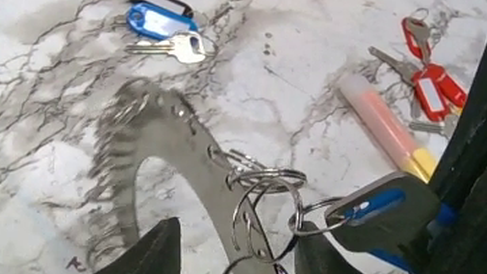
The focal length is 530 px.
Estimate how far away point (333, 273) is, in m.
0.102
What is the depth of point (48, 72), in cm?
31.3
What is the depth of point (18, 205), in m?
0.266
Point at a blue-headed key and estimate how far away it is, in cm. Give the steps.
Pixel: (387, 213)
Endpoints: (342, 198), (426, 229)
Size in the image = √((426 − 342)² + (229 − 198)²) = 90 px
Real size ≈ 2.2 cm
Depth = focal length × real size / size in the image = 530 × 2.2 / 90 = 13.0 cm
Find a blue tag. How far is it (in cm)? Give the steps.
Pixel: (152, 22)
Endpoints: (127, 13), (181, 31)
Size in the image = √((181 − 127)² + (31 − 13)²) = 57 px
Real size ≈ 3.7 cm
Depth = focal length × real size / size in the image = 530 × 3.7 / 57 = 34.4 cm
